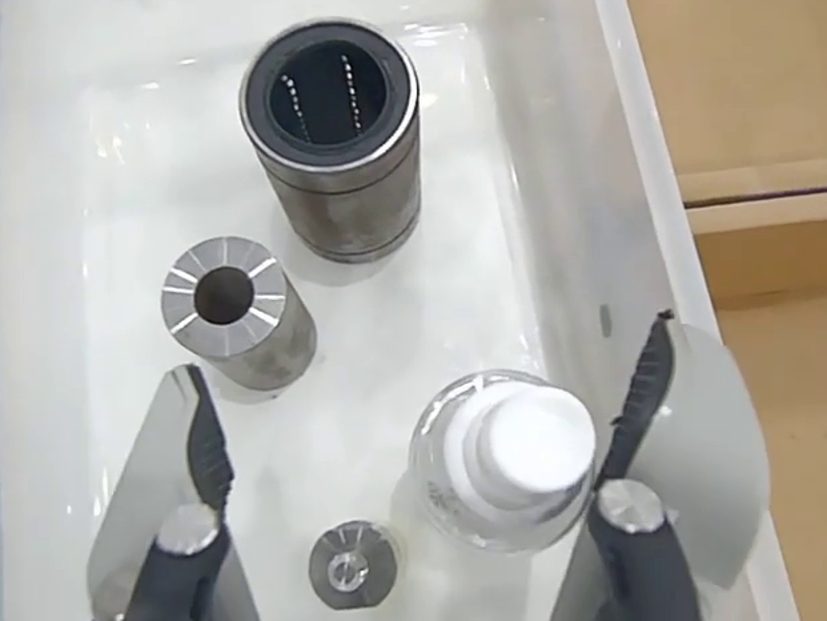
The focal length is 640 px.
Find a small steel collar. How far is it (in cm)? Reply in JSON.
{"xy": [350, 565], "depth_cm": 17.2}
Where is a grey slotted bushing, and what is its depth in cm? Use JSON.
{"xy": [237, 309], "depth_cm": 19.9}
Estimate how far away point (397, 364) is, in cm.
23.3
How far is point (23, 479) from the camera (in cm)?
22.6
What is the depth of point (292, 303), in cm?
19.4
